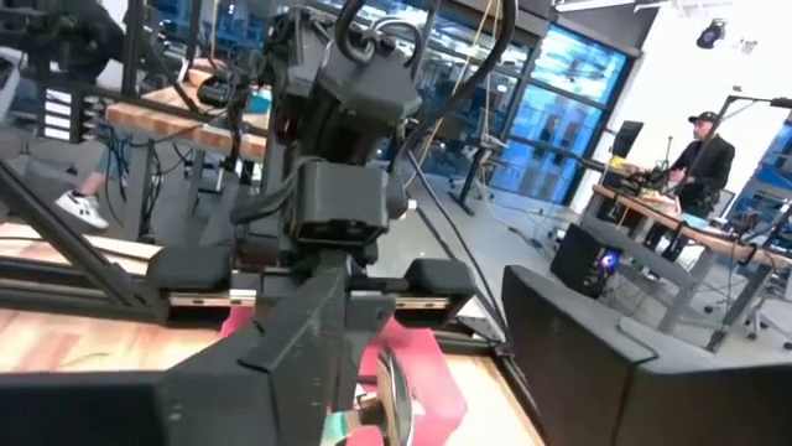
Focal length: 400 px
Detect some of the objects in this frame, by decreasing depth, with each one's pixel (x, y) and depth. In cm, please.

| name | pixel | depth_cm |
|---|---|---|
| black monitor | [623, 143] | 369.9 |
| black computer tower | [583, 263] | 326.3 |
| wooden desk | [709, 238] | 268.6 |
| wooden desk | [120, 114] | 130.2 |
| red box | [439, 408] | 43.6 |
| wooden desk | [29, 341] | 41.0 |

